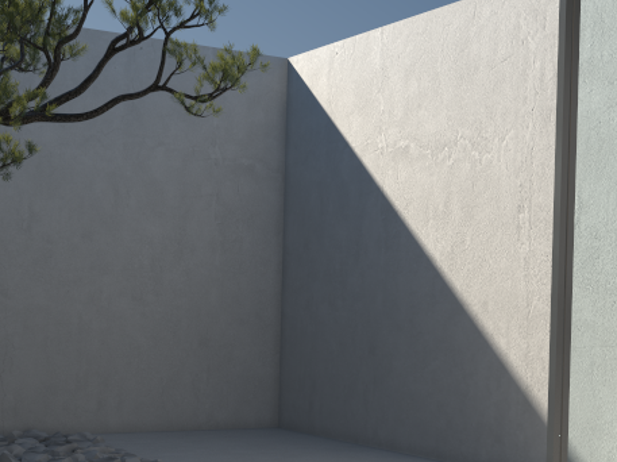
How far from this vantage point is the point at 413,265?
7472 mm

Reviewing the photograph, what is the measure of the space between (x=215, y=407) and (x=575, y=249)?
20.5ft

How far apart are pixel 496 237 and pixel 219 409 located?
2.80 metres

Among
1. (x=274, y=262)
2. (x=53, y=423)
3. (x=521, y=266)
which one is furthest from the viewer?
(x=274, y=262)

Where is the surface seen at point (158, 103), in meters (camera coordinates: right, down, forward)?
(-1.05, -0.89, 8.48)

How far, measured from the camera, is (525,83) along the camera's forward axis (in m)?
6.66

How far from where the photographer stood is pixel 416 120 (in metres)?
7.54

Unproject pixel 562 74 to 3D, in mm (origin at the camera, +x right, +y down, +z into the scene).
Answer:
(546, -334, 2588)

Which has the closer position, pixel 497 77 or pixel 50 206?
pixel 497 77

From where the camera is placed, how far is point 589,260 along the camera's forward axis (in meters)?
2.62

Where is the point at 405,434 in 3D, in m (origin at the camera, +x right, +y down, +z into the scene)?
(0.61, 1.28, 7.44)

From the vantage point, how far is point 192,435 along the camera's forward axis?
26.7 ft

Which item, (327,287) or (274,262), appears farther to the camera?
(274,262)

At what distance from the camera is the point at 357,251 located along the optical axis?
8.05 m

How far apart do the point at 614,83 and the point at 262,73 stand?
6.37 m

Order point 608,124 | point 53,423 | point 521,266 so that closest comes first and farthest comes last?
point 608,124 → point 521,266 → point 53,423

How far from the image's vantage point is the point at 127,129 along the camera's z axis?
27.4 feet

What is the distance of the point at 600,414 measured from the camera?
8.59ft

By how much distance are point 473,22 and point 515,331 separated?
6.09 feet

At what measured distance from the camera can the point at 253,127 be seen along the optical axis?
8.86 meters

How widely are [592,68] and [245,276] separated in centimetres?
626

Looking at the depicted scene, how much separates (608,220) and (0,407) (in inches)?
234

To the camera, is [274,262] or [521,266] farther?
[274,262]
